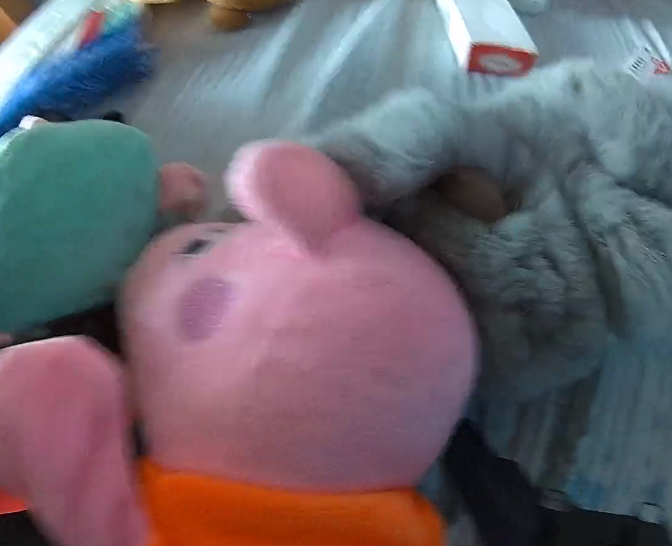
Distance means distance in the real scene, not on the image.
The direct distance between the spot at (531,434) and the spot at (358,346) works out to 9.0 cm.
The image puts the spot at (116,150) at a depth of 11.6 cm.
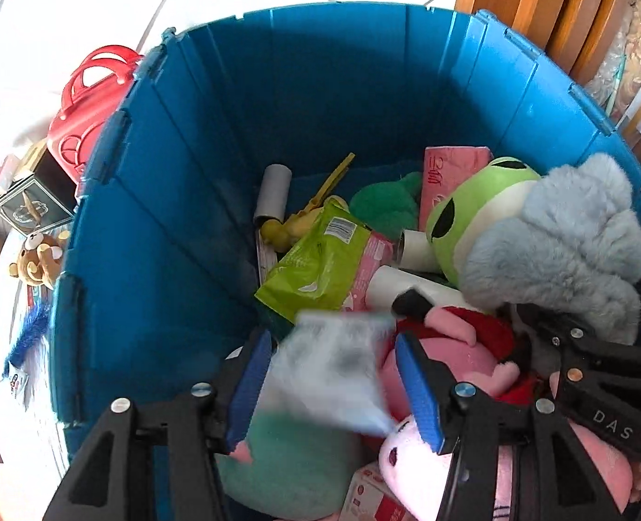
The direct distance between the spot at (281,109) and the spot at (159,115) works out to 20.8 cm.
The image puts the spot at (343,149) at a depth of 42.3 cm.
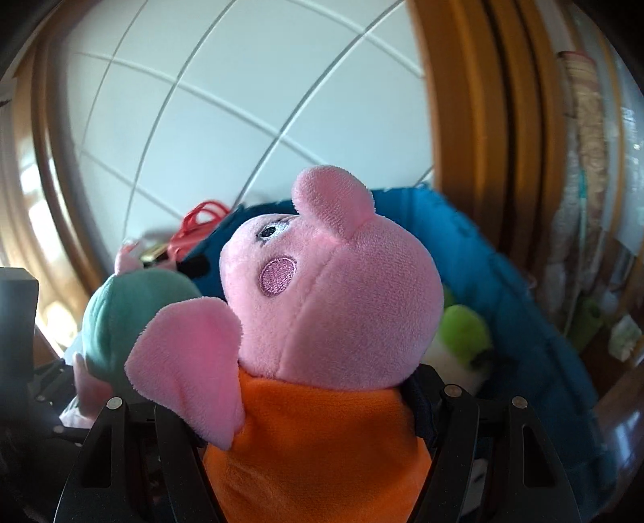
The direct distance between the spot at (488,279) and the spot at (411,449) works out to 20.3 cm.
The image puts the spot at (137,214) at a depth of 77.5 cm.
